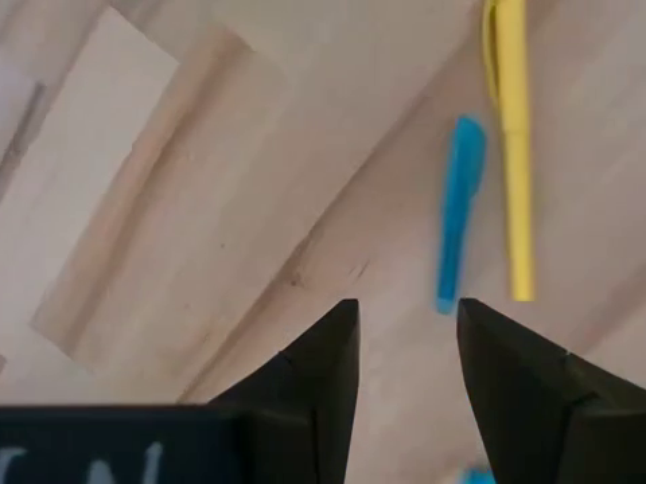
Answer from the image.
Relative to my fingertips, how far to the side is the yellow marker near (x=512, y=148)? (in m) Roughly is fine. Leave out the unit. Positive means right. 0.05
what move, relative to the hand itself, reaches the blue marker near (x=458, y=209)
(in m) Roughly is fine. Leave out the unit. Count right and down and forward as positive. 0.03, 0.00, 0.10
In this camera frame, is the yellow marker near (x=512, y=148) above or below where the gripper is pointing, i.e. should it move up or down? up
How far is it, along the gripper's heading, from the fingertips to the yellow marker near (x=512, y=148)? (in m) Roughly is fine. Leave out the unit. 0.09
